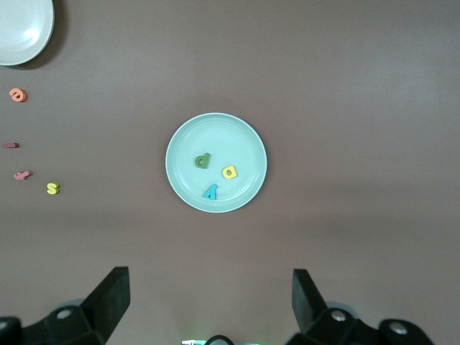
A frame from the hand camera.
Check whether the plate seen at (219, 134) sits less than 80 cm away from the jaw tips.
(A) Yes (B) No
A
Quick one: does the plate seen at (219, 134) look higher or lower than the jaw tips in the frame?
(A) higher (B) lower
A
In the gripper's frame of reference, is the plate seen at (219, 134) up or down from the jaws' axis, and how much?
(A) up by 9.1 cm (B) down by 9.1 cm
A
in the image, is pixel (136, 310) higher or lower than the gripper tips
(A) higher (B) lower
B
